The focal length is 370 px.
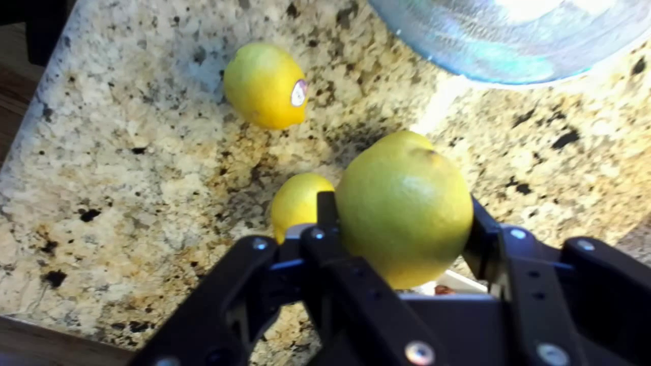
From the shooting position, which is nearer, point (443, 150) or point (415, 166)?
point (415, 166)

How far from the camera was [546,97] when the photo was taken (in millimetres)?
368

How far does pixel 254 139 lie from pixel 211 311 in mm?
267

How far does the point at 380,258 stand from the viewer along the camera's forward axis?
0.136m

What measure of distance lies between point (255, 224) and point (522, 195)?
11.91 inches

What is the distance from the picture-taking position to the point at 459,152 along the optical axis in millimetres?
383

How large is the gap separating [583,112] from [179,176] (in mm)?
407

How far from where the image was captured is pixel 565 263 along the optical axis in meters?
0.119

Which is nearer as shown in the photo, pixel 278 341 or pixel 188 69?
pixel 188 69

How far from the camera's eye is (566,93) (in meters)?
0.370

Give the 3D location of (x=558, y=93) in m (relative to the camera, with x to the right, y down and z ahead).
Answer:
(0.227, -0.090, 0.369)

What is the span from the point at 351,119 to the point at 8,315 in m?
0.394

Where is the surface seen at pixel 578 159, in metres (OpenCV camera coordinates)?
(0.280, -0.027, 0.418)

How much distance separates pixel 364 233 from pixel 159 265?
0.321 m

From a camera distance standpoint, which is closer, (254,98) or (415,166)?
(415,166)

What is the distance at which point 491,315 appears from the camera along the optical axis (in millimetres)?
91

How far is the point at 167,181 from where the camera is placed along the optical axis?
0.346 m

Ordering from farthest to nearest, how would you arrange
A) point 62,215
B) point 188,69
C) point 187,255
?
point 187,255, point 62,215, point 188,69

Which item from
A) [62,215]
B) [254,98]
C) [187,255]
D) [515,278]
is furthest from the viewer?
[187,255]

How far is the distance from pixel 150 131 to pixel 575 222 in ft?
1.644

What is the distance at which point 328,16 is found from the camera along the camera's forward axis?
30.7 centimetres

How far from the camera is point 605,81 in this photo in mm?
371

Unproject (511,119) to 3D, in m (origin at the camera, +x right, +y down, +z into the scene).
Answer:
(0.184, -0.065, 0.373)
